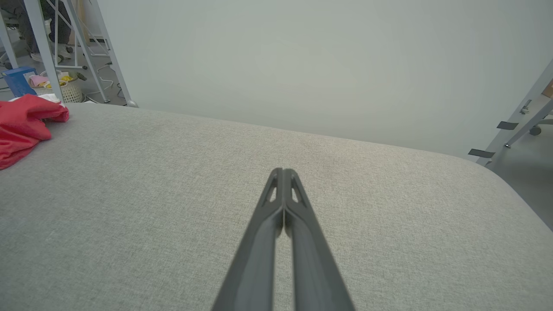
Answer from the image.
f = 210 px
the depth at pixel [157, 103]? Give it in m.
about 0.72 m
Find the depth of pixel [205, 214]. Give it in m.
about 0.25 m
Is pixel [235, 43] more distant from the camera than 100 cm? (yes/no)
no
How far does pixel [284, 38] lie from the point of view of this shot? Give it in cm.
about 50 cm
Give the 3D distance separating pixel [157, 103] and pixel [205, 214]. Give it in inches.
about 25 in
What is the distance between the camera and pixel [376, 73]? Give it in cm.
about 49 cm
